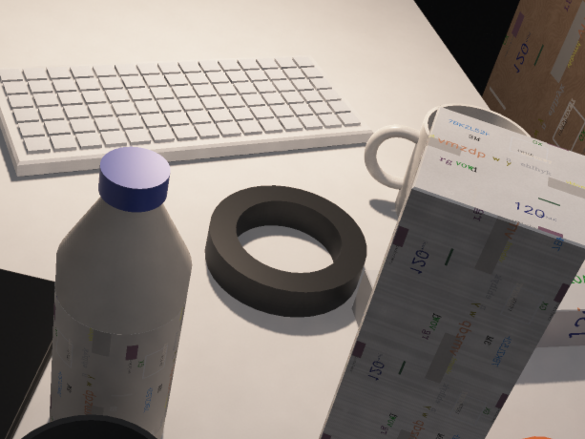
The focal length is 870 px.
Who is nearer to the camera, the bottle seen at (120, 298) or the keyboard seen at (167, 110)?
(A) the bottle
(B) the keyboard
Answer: (A)
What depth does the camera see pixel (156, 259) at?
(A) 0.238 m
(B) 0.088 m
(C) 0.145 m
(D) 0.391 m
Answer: (D)
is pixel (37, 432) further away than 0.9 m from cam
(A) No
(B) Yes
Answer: (A)
